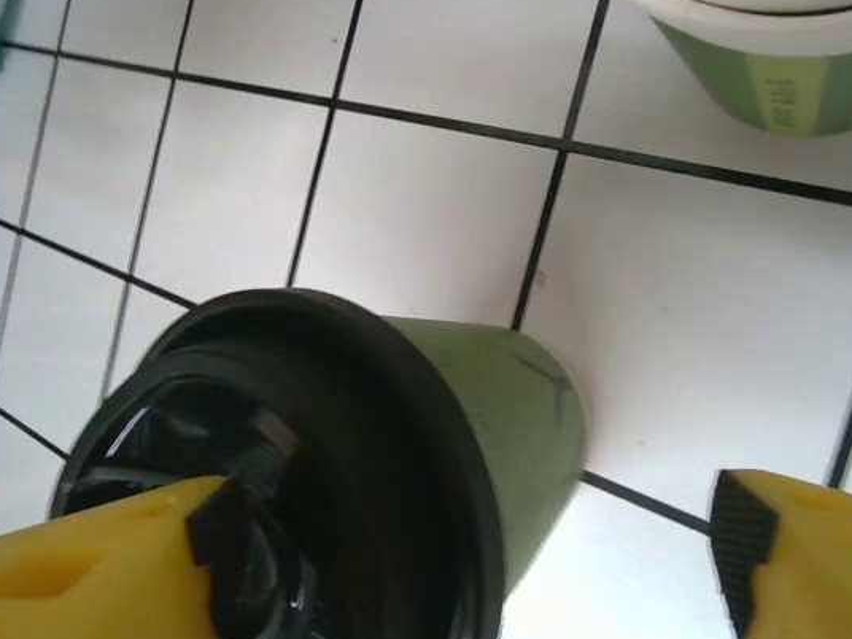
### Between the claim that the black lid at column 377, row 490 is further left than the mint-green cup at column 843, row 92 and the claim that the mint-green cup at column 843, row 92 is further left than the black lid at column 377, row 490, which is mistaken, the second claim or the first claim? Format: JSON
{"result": "the second claim"}

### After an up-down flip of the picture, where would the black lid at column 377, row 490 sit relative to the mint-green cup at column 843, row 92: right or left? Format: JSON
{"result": "left"}

